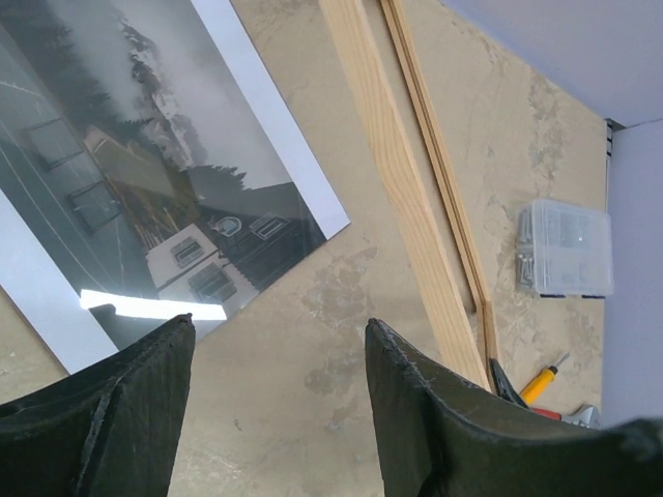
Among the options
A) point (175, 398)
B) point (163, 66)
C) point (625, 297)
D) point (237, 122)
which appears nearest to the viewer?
point (175, 398)

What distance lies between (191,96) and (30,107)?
0.128m

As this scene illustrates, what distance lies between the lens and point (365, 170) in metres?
0.509

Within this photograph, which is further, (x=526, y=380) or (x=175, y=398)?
(x=526, y=380)

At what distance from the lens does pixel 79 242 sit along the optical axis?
0.332 metres

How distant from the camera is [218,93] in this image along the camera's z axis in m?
0.409

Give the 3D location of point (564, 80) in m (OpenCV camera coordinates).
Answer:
(0.389, -0.283, 0.770)

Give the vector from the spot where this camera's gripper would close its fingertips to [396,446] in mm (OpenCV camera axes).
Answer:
(32, 19, -47)

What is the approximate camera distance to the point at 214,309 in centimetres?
39.0

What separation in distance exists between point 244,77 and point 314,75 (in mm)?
86

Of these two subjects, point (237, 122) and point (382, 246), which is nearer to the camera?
point (237, 122)

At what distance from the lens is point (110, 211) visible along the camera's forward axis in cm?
34.6

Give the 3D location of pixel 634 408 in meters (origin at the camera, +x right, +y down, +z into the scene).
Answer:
(0.521, 0.276, 0.791)

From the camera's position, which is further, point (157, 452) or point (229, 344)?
point (229, 344)

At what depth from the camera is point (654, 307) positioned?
31.73 inches

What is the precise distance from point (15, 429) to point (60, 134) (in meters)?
0.340

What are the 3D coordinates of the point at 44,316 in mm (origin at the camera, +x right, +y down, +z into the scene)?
(-213, 50, 314)

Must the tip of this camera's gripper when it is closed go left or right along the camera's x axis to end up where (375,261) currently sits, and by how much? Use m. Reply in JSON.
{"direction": "right", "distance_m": 0.066}

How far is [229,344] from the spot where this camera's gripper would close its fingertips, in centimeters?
27.1

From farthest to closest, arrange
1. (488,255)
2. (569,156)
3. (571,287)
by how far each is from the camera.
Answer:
(569,156), (571,287), (488,255)

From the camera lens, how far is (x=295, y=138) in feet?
1.488

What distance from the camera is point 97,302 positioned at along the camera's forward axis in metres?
0.336

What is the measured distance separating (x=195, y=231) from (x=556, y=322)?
0.588 meters

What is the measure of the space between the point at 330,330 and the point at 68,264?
0.254 m

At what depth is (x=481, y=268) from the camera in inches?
24.17

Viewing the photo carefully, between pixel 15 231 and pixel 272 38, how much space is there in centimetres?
30.1

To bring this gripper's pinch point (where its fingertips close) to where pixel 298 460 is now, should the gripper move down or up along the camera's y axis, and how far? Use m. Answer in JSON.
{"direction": "down", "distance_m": 0.182}
